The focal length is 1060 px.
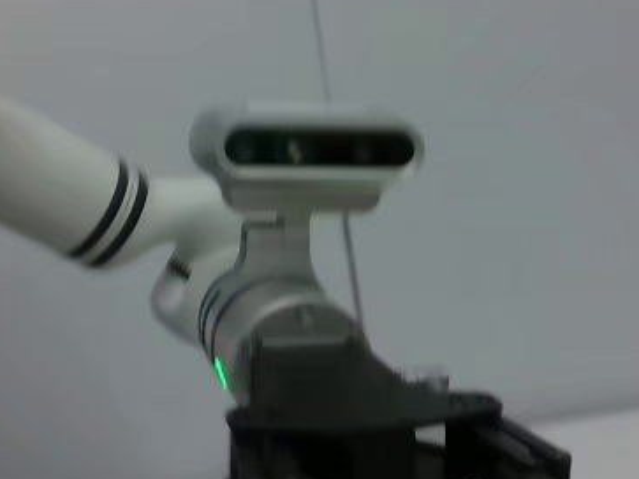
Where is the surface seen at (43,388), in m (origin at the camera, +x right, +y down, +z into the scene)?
(-0.216, 0.116, 0.846)

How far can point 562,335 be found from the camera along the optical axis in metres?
0.897

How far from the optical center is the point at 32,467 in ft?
2.783

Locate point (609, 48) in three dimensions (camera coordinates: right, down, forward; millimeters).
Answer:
(242, -159, 881)

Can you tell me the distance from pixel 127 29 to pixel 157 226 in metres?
0.340

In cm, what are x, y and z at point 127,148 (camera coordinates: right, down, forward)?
(-15.3, -7.2, 85.3)

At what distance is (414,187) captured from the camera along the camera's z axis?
87.6 centimetres

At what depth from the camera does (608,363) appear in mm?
903

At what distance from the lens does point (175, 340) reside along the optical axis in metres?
0.852

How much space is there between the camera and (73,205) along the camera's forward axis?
526 mm

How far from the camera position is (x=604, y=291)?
0.897 metres

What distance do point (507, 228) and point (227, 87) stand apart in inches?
10.19

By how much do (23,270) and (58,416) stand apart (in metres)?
0.118

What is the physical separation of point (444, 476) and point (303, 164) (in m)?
0.142

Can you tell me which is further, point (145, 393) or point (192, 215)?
point (145, 393)

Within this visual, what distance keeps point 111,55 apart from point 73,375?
254mm

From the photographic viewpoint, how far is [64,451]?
850mm

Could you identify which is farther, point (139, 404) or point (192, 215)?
point (139, 404)

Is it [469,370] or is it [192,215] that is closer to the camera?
[192,215]

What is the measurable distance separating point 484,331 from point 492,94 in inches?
7.81

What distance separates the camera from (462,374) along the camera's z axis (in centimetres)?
89.1
